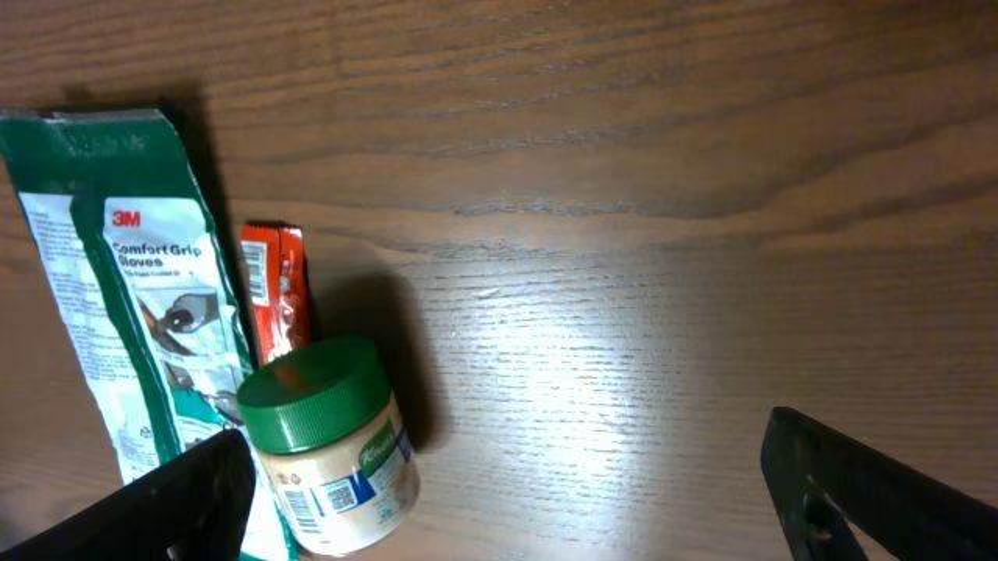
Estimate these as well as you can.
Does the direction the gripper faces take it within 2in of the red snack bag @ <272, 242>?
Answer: No.
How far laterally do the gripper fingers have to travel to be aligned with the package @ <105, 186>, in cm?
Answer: Maybe 19.9cm left.
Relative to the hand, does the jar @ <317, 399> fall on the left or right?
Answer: Going by the photo, left.
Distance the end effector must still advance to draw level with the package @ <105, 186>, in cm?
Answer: 17.8cm.
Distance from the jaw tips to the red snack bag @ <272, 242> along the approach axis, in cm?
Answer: About 16.4cm.
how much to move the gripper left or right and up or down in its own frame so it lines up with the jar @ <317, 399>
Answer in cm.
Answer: Shift 7.5cm left and 6.3cm down.
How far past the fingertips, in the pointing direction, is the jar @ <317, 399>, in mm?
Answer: Close to 99mm.
